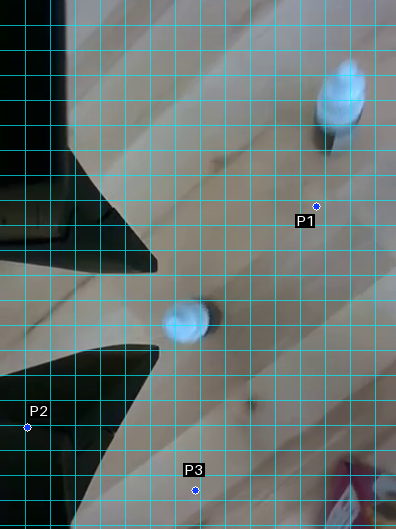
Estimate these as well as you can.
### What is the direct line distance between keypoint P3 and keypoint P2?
0.139 metres

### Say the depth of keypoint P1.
0.169 metres

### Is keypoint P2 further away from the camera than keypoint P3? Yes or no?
No

